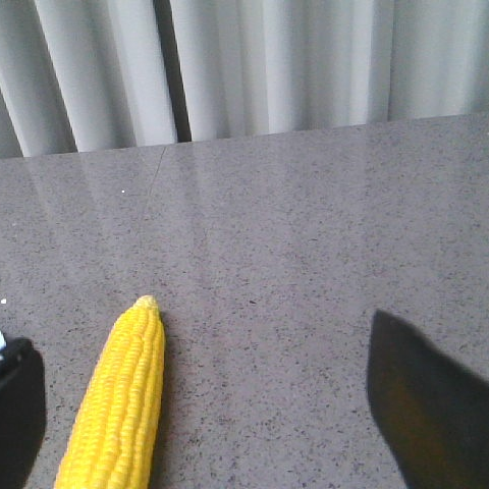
1. How far left or right, up or down, and forward or back must the fingertips move to reach the corn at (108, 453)? [centimetres]
left: 5.3, down: 13.5, forward: 11.4
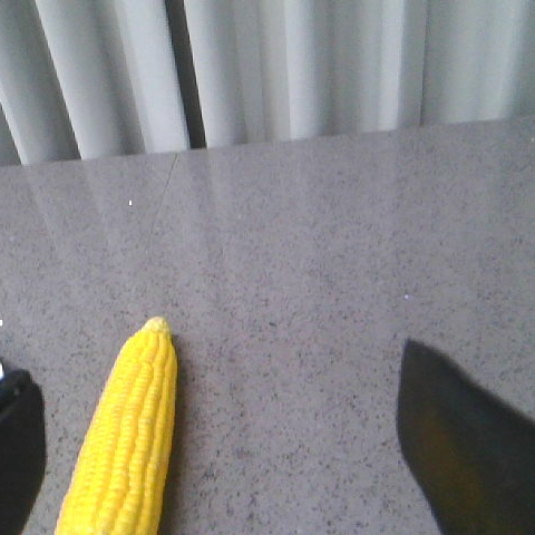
2. How far left or right, up or down, and forward or back must the fingertips move to reach the corn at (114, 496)? [centimetres]
left: 5.2, down: 13.5, forward: 11.3
